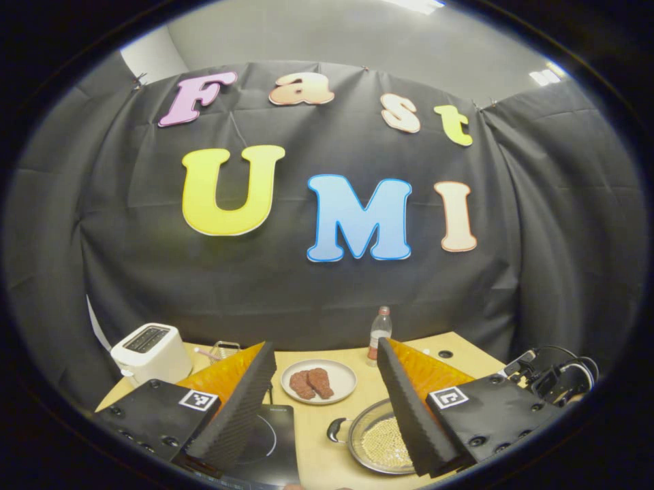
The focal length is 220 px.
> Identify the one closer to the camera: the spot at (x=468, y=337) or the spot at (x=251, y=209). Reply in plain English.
Of the spot at (x=251, y=209) and the spot at (x=468, y=337), the one nearer the lens is the spot at (x=251, y=209).
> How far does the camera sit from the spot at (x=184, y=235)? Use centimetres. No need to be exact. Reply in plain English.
From the viewpoint of this photo, the spot at (x=184, y=235) is 59 centimeters away.
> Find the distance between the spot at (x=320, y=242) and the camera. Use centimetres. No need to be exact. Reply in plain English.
The estimated depth of the spot at (x=320, y=242) from the camera is 65 centimeters.
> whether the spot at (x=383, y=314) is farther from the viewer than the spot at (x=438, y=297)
No.
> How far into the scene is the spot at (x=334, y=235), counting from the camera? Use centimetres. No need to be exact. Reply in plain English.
The z-distance from the camera to the spot at (x=334, y=235) is 65 centimeters.
